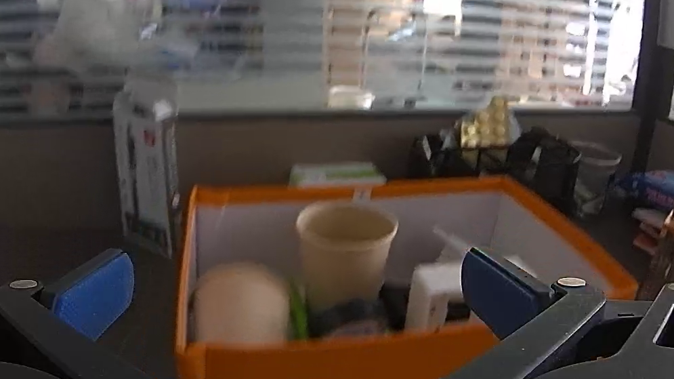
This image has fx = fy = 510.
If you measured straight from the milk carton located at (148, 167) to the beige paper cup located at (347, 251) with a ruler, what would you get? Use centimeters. around 22.3 centimeters
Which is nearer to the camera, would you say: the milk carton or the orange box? the orange box
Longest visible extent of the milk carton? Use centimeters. around 17.6 centimeters
